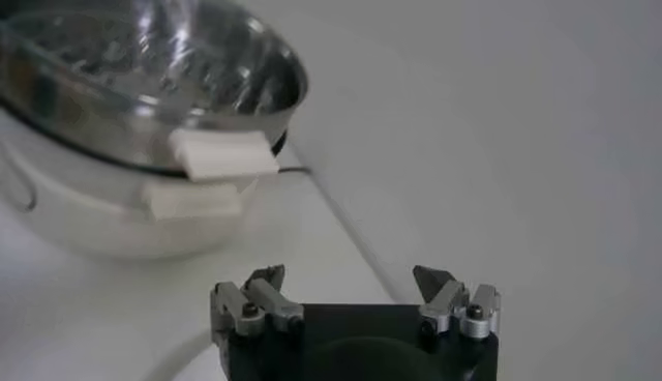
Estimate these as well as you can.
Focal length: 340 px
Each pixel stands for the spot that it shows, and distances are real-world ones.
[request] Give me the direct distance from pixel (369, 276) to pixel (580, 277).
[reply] 253 millimetres
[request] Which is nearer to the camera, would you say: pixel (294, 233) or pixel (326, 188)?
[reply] Pixel (294, 233)
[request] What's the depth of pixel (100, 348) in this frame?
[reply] 301 millimetres
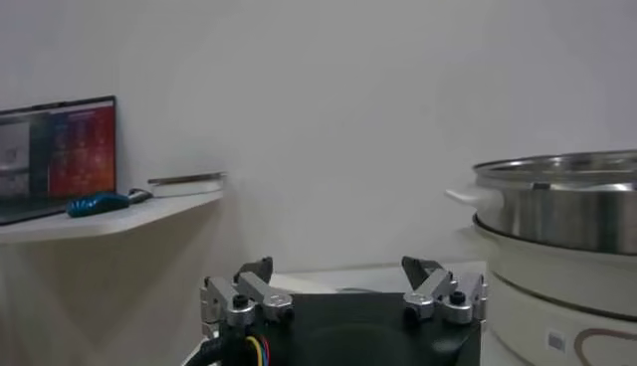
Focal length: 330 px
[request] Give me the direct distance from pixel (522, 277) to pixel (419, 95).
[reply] 444 millimetres
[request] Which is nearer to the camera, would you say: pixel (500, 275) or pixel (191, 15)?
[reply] Pixel (500, 275)
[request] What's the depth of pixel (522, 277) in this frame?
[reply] 339 millimetres
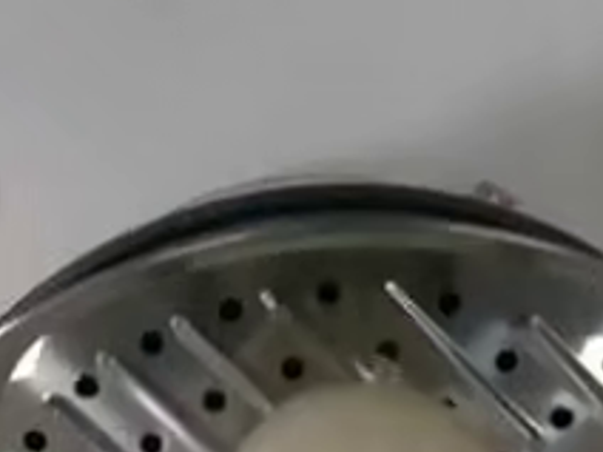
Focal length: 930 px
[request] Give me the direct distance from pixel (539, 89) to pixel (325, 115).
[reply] 95 millimetres
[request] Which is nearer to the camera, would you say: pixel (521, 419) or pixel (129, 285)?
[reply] Pixel (129, 285)
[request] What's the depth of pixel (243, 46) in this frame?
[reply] 405 millimetres
